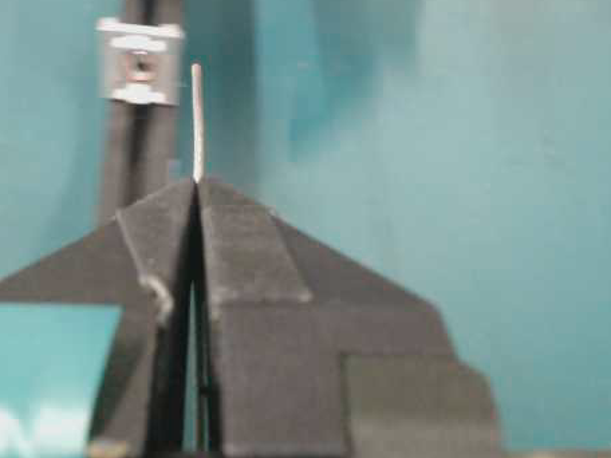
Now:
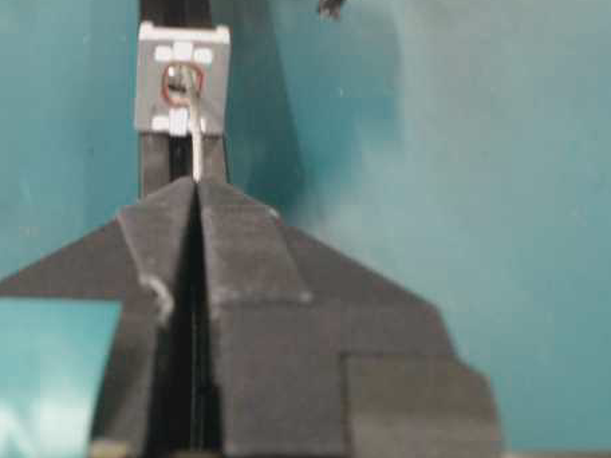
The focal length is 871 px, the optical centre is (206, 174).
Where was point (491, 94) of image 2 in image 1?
[433, 74]
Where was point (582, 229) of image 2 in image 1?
[485, 198]
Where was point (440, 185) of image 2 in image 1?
[371, 153]
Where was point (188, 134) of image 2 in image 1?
[149, 103]
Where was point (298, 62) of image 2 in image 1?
[269, 36]
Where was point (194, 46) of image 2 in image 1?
[149, 38]
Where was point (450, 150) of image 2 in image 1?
[387, 123]
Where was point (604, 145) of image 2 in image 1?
[524, 126]
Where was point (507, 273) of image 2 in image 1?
[412, 231]
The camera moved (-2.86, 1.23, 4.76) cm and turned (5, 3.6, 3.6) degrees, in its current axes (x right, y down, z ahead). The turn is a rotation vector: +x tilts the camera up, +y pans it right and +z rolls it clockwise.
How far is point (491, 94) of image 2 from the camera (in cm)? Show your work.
In image 1: (433, 74)
Lens distortion: small
With the camera's turn undone = (433, 74) rotated by (-5, -3.6, -3.6) degrees = (370, 139)
Parallax in x = 370 - 491 = -121 px
Pixels from centre = 370 - 206 = 164 px
Depth = (focal length × move right - pixels from centre × move ahead) / parallax = (871 × (-2.86) - 164 × 4.76) / (-121) = (-2491.06 - 780.64) / (-121) = -3271.7 / (-121) = 27.0 cm
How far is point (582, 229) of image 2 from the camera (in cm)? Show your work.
In image 1: (485, 198)
Lens distortion: small
With the camera's turn undone = (485, 198) rotated by (-5, -3.6, -3.6) degrees = (430, 258)
Parallax in x = 430 - 582 = -152 px
Pixels from centre = 430 - 206 = 224 px
Depth = (focal length × move right - pixels from centre × move ahead) / parallax = (871 × (-2.86) - 224 × 4.76) / (-152) = (-2491.06 - 1066.24) / (-152) = -3557.3 / (-152) = 23.4 cm
